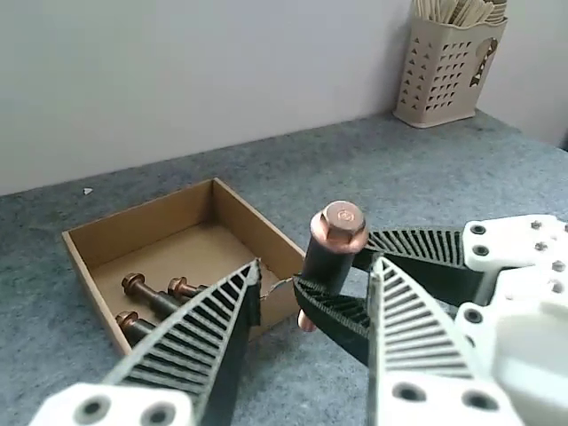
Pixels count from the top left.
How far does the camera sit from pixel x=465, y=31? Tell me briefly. Looks like 538 mm.
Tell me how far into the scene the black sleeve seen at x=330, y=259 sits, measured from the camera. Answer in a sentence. The camera is 144 mm from the black sleeve seen at x=330, y=259.
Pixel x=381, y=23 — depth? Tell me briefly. 562 mm, roughly.
